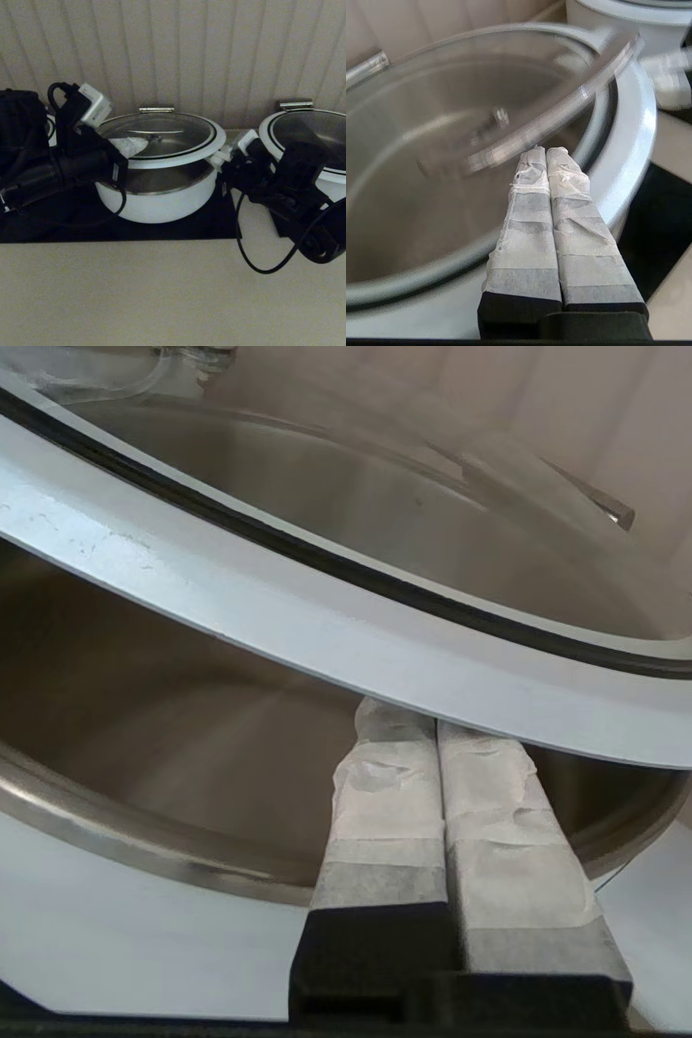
1. Range to pixel (x=552, y=396)? Use mm.
423
2. Please compute the straight-line distance between pixel (x=677, y=537) and pixel (x=552, y=396). Use mm.
133
3. So how far away from us is pixel (x=652, y=491) in this picture? Use mm.
389
4. Say the depth of pixel (x=620, y=478). Use mm.
401
5. Which of the two, pixel (x=545, y=398) or pixel (x=665, y=975), is further from the camera?
pixel (x=545, y=398)
6. Please verify whether the lens is less than 200 mm from pixel (x=669, y=507).
No.
7. Range to pixel (x=677, y=537)? Use mm.
381
